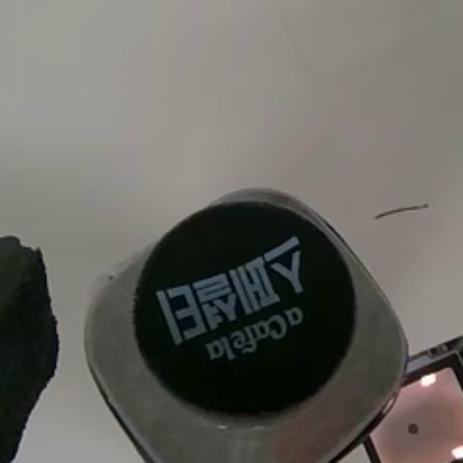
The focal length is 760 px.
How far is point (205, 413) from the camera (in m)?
0.126
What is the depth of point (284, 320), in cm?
13.2
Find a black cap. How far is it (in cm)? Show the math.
Pixel: (242, 306)
Edges: (135, 309), (355, 309)
Apparent size = 355 - 135 = 220 px
Physical size ≈ 3.8 cm
Distance from the camera = focal length × physical size / apparent size = 760 × 3.8 / 220 = 13.1 cm
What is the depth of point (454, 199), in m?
0.318
